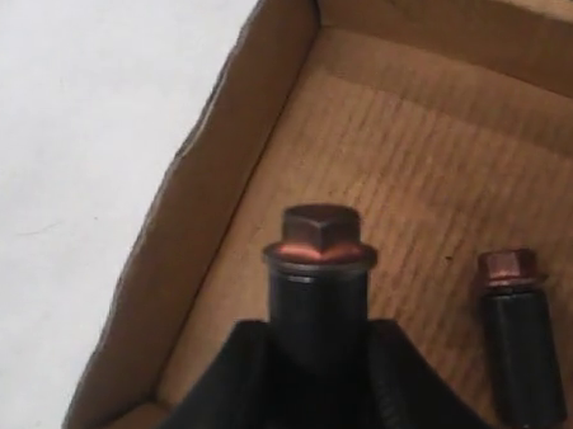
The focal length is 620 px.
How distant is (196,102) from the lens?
0.214 m

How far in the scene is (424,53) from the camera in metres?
0.196

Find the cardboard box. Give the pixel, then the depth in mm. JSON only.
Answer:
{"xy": [229, 170], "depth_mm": 193}

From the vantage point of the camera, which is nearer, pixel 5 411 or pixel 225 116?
pixel 225 116

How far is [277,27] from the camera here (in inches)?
7.20

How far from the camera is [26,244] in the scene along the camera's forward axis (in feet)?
0.723

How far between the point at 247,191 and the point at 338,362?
0.107 m

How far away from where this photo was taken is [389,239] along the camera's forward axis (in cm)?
19.3

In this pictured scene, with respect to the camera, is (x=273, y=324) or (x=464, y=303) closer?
(x=273, y=324)

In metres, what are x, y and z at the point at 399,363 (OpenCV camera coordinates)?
(0.018, 0.023, 0.097)

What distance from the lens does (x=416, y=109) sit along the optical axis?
0.196 metres

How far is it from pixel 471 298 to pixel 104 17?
0.522ft

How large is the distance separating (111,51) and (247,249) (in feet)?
0.287

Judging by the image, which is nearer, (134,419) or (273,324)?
(273,324)

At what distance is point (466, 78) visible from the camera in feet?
0.633

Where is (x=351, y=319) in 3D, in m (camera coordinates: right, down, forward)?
(0.011, 0.018, 0.104)

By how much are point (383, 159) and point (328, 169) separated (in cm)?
1.8

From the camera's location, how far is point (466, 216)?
0.189 metres
